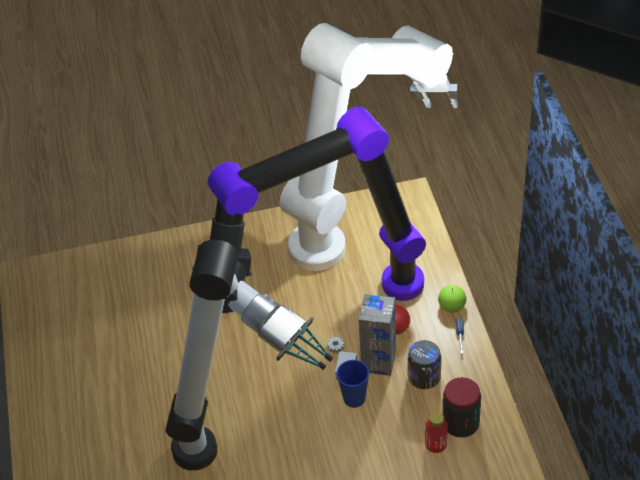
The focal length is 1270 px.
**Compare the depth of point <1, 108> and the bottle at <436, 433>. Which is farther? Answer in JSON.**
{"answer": "point <1, 108>"}

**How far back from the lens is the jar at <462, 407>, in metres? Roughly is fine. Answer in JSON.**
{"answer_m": 2.7}

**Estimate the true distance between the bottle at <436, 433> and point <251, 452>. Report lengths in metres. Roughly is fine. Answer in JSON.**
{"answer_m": 0.4}

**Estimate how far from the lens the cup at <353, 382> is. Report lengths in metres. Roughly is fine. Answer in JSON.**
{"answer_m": 2.9}

